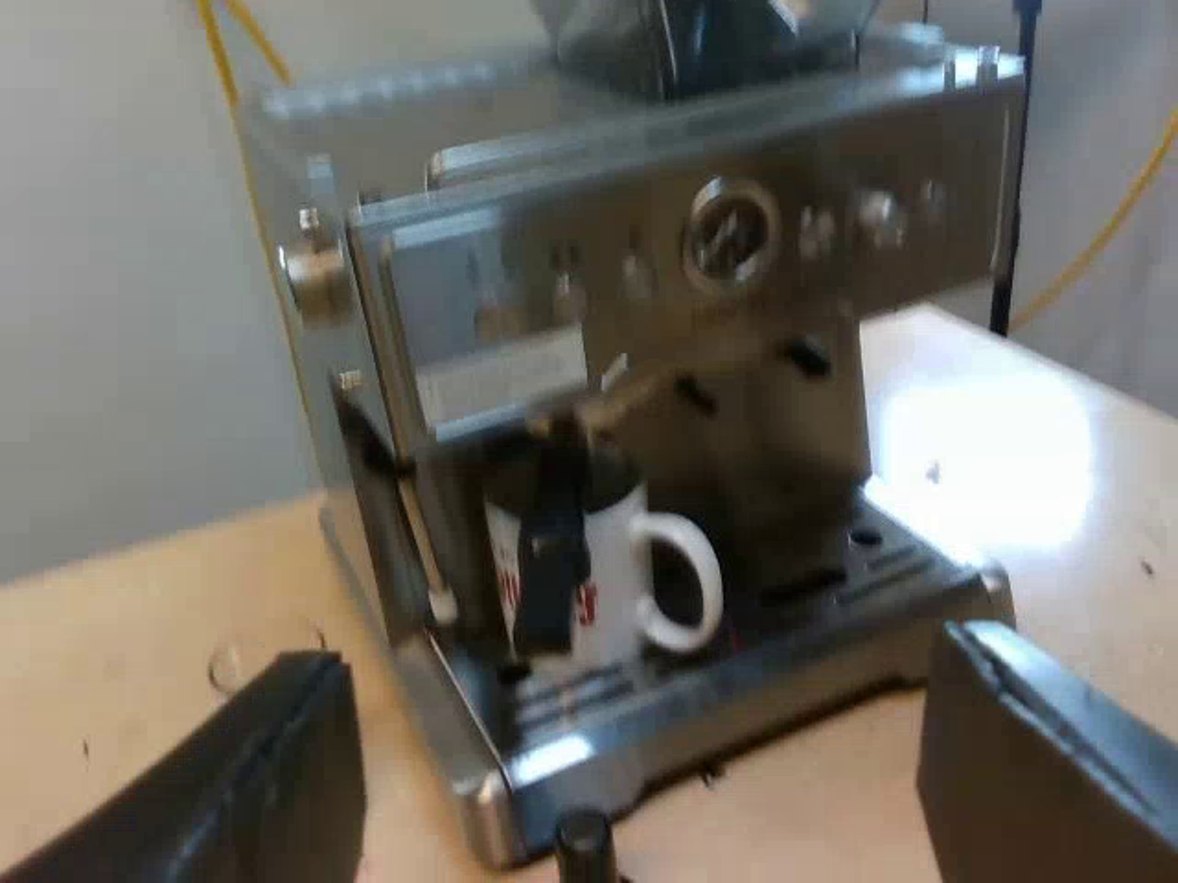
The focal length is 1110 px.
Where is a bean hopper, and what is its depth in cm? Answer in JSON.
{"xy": [702, 37], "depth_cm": 47.9}
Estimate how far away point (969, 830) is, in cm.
10.7
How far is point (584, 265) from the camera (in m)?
0.43
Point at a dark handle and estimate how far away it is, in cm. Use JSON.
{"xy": [547, 552], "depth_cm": 41.9}
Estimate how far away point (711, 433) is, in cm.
63.1
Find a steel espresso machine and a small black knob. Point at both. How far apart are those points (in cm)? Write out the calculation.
Steel espresso machine: pixel (663, 295), depth ≈ 45.1 cm
Small black knob: pixel (584, 843), depth ≈ 45.7 cm
Offset in the image plane ≈ 22.6 cm
Depth offset = 45.7 − 45.1 = 0.6 cm
Total distance = √(offset in the image plane² + depth offset²) = √(22.6² + 0.6²) = 22.6 cm
